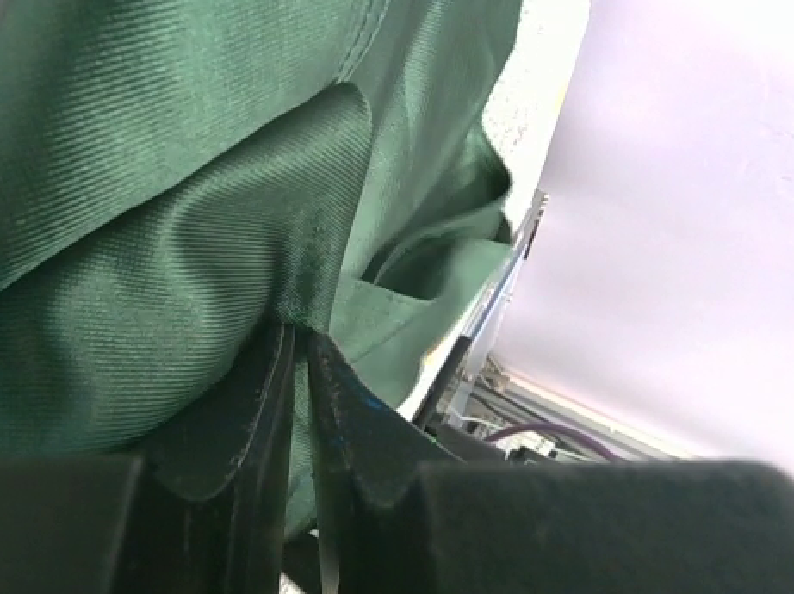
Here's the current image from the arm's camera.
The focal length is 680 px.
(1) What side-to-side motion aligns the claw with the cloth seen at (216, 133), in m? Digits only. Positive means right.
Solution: -0.012
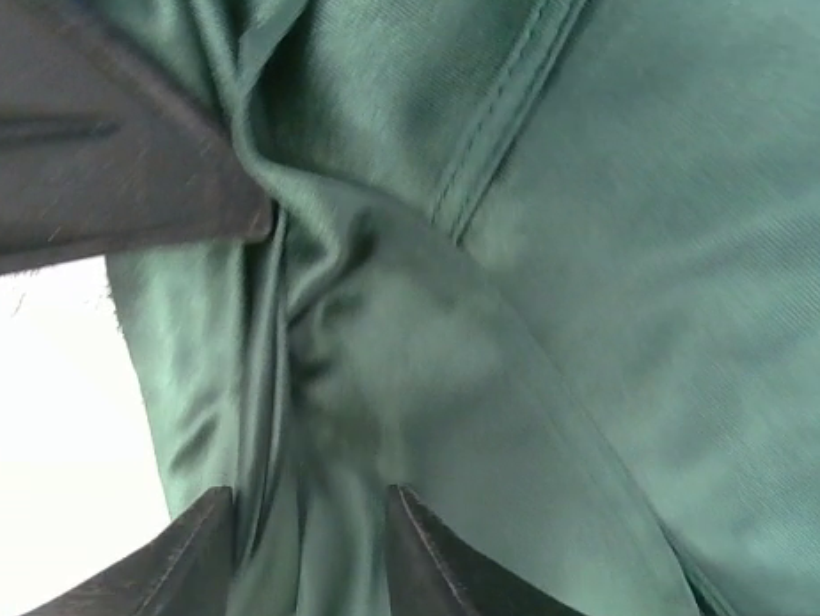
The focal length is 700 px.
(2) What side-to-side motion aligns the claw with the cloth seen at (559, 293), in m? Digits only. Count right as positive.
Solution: +0.053
